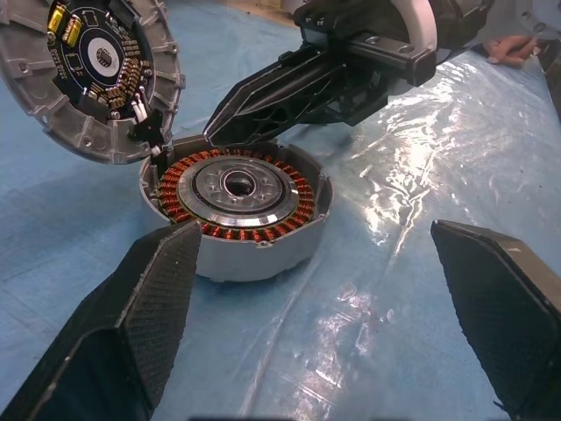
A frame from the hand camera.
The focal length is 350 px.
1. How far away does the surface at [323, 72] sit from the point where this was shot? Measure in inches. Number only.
6.4
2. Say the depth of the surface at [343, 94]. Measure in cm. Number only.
17.1
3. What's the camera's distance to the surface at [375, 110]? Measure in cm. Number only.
18.1
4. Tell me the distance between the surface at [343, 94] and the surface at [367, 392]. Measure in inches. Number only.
5.3
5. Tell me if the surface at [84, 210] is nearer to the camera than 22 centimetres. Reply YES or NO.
YES
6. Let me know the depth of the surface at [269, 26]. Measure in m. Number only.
0.567
